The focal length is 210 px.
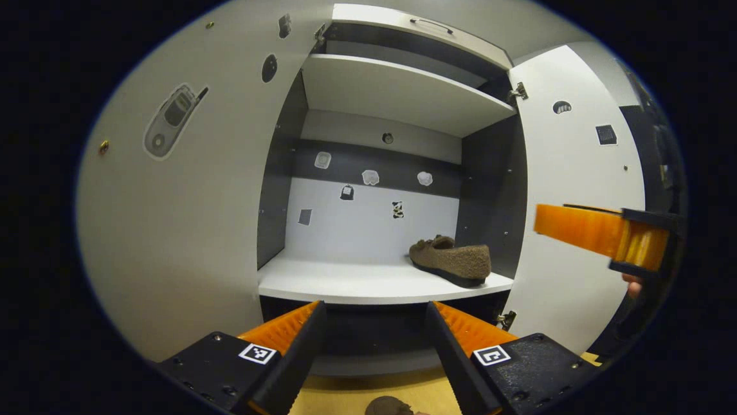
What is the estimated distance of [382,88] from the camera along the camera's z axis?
15.22 inches

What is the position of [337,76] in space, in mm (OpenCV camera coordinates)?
(-68, -316, 349)

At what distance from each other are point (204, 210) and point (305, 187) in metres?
0.40

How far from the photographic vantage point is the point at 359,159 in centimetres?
52.7

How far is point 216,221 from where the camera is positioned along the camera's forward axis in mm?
135

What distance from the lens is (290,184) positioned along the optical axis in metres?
0.49

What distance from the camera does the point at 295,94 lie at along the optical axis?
0.34 m

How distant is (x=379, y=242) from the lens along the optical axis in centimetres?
54.7

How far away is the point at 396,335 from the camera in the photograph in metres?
0.38

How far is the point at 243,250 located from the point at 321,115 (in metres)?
0.46

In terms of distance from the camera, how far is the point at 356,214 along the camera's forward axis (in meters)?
0.53

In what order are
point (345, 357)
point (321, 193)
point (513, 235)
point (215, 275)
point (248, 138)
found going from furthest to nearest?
point (321, 193), point (513, 235), point (345, 357), point (248, 138), point (215, 275)

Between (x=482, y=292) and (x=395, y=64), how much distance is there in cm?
50.9

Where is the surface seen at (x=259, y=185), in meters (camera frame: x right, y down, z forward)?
(-0.137, -0.032, 0.232)

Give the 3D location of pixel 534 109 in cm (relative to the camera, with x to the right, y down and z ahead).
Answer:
(34.0, -24.0, 27.2)

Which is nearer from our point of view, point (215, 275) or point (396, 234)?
point (215, 275)

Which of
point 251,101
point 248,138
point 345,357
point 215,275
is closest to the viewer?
point 215,275

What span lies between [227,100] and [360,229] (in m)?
0.47

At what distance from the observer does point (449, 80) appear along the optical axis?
0.32m

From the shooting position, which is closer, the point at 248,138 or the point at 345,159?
the point at 248,138

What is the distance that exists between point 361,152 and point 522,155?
0.39 metres

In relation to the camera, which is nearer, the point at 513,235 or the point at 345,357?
the point at 345,357

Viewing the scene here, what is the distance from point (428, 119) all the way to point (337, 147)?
0.869 ft
